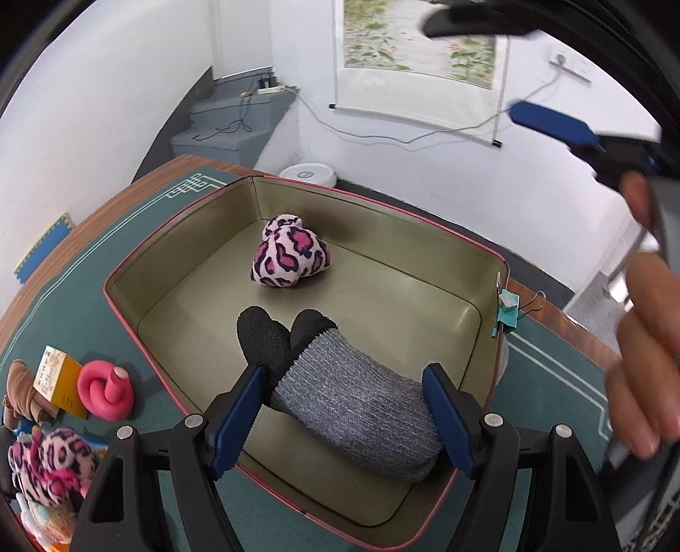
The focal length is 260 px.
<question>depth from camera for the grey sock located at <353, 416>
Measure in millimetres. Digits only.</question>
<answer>97</answer>
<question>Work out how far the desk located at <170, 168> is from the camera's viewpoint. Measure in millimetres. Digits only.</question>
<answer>435</answer>
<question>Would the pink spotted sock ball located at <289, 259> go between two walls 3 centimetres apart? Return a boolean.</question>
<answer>false</answer>
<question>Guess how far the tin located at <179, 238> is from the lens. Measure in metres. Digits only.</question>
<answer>0.186</answer>
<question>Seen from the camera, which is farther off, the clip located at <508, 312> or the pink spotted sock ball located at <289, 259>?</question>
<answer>pink spotted sock ball</answer>
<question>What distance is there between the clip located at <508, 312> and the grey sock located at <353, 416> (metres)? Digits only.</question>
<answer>0.105</answer>
